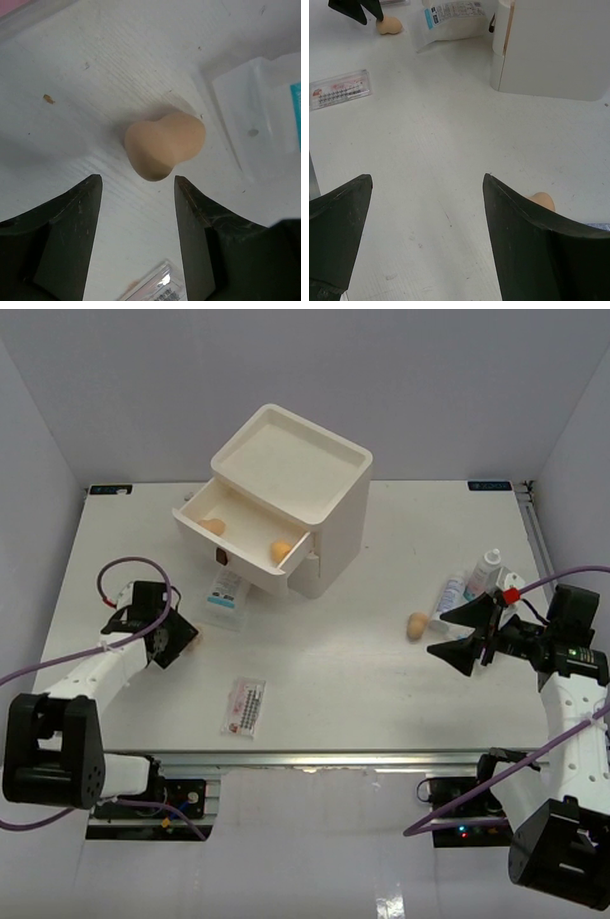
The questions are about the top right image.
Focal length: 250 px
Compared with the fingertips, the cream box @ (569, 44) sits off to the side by 18.6 cm right.
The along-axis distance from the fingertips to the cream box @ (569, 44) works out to 24.8 cm.
